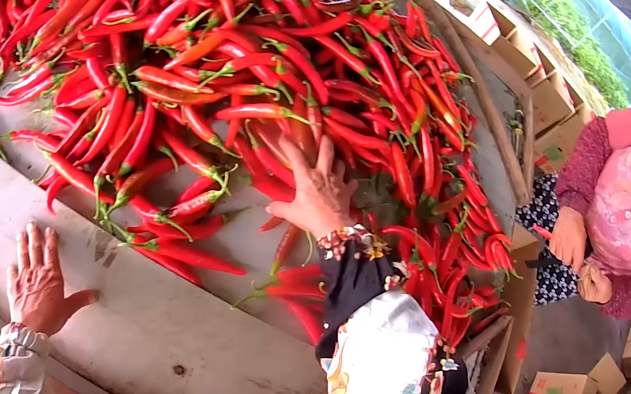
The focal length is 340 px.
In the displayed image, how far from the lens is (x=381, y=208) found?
0.567 m

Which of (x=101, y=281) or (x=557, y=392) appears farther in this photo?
(x=557, y=392)

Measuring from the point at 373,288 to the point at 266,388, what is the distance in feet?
0.730

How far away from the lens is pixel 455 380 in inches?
9.73

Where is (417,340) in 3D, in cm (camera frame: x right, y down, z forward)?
(10.1, 13.3, 29.2)

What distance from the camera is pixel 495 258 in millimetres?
642

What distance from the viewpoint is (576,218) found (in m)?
0.548

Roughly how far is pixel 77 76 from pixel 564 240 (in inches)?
36.02

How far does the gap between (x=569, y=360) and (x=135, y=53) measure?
247.4 cm

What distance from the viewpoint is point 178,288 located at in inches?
15.69

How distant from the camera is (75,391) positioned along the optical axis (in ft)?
0.964

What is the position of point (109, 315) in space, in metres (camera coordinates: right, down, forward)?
(-0.256, 0.147, 0.348)

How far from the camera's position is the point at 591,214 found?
0.576 m

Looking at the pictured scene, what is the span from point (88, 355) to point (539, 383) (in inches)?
77.76

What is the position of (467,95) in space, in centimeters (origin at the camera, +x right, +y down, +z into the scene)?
(39.6, -26.6, 78.8)

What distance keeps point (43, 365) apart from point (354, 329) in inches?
12.46

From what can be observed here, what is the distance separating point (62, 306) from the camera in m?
0.281

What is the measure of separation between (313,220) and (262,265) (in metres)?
0.108

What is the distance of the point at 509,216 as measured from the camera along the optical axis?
742 mm
